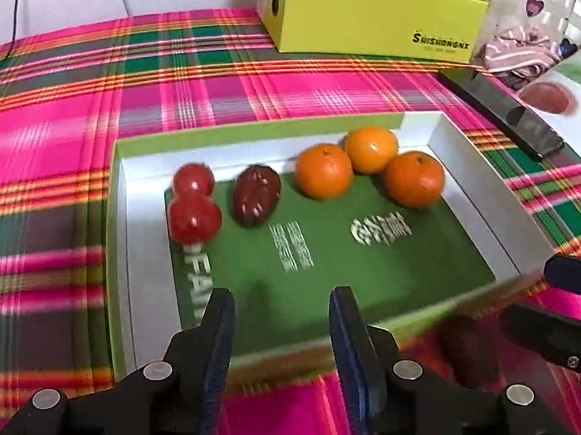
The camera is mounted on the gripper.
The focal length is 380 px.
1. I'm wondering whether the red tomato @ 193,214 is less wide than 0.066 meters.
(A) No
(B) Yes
B
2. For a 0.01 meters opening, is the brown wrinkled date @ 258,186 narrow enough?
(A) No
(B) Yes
A
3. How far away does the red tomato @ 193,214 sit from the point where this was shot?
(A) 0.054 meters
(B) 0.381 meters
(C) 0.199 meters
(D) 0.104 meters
C
